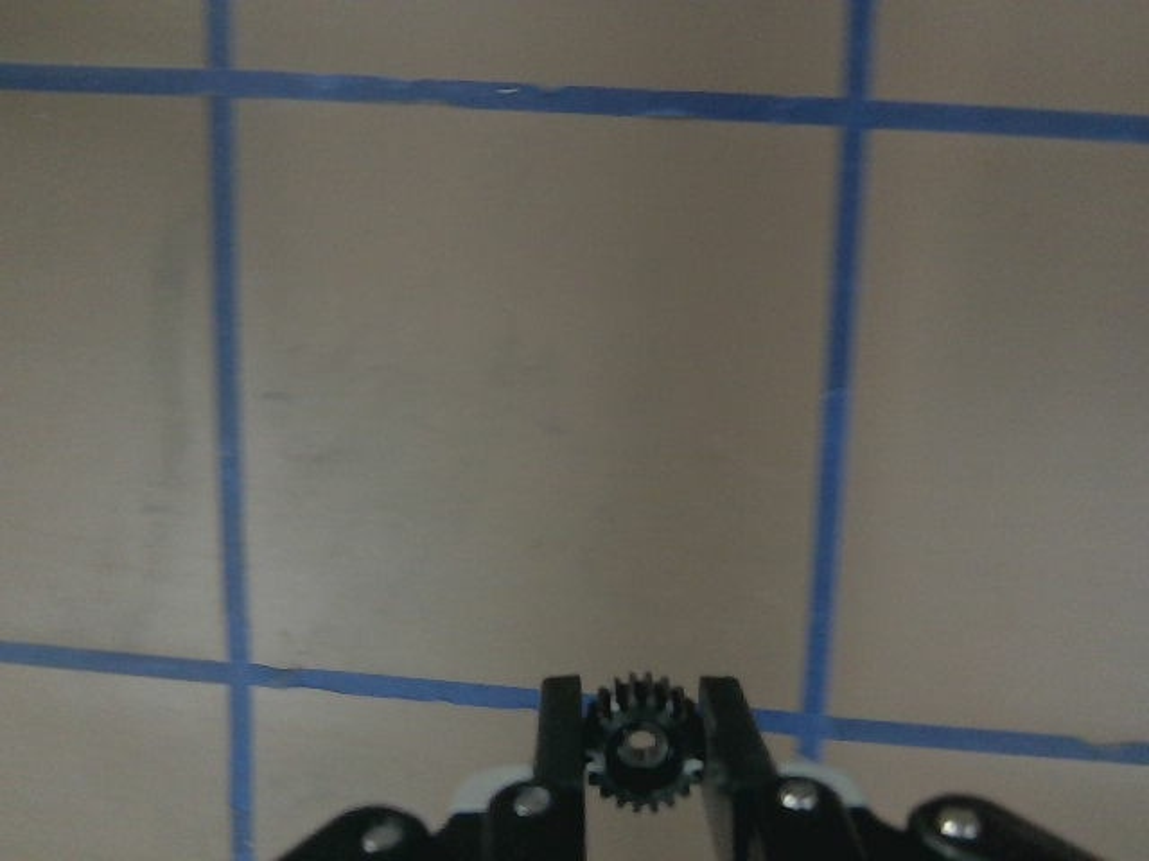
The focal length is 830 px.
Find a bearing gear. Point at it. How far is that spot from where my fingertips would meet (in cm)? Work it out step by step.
Where the fingertips would meet: at (640, 732), depth ~ 16.0 cm
Bearing gear: at (643, 727), depth ~ 14.6 cm
Ahead = object depth - fingertip depth = 14.6 - 16.0 = -1.4 cm
Right of the fingertips ~ -0.1 cm
Down from the fingertips ~ -0.6 cm
Total distance = sqrt(ahead**2 + right**2 + down**2) = sqrt((-1.4)**2 + (-0.1)**2 + (-0.6)**2) = 1.5 cm
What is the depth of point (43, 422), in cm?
33.9
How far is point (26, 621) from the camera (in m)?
0.353
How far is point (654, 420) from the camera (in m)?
0.321
